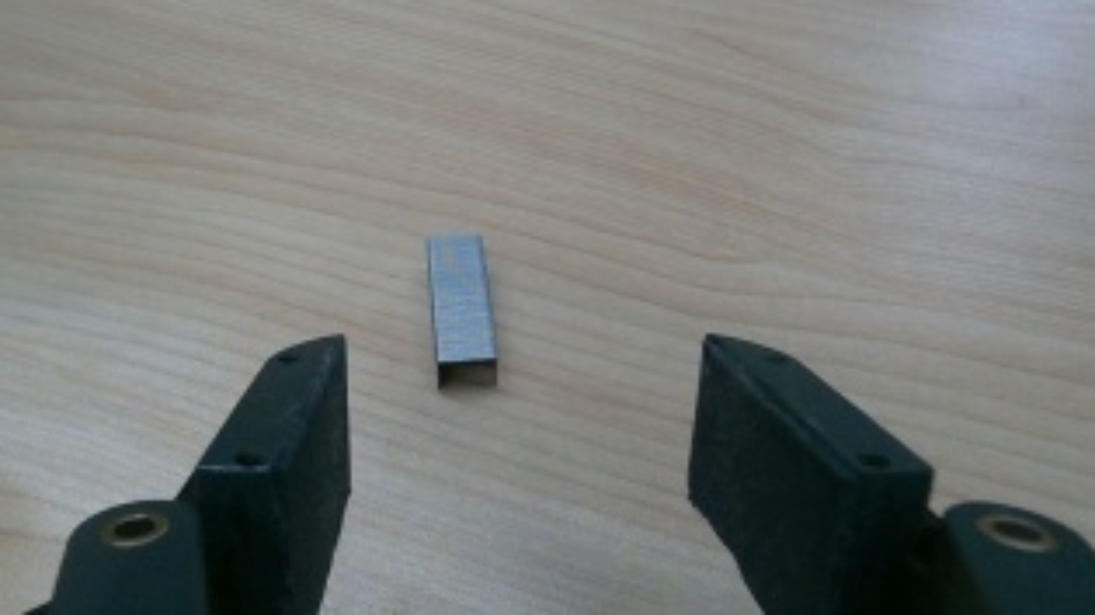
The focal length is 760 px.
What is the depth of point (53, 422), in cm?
15.6
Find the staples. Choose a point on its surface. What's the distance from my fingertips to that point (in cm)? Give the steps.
Where the fingertips would meet: pixel (517, 387), depth ≈ 11.2 cm
Staples: pixel (464, 314), depth ≈ 16.0 cm
Ahead = object depth - fingertip depth = 16.0 - 11.2 = 4.8 cm
Right of the fingertips ≈ -0.7 cm
Down from the fingertips ≈ -1.3 cm
Straight-line distance = sqrt(ahead^2 + right^2 + down^2) = sqrt(4.8^2 + (-0.7)^2 + (-1.3)^2) = 5.0 cm
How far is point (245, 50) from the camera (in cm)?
23.8
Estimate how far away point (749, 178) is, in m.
0.199
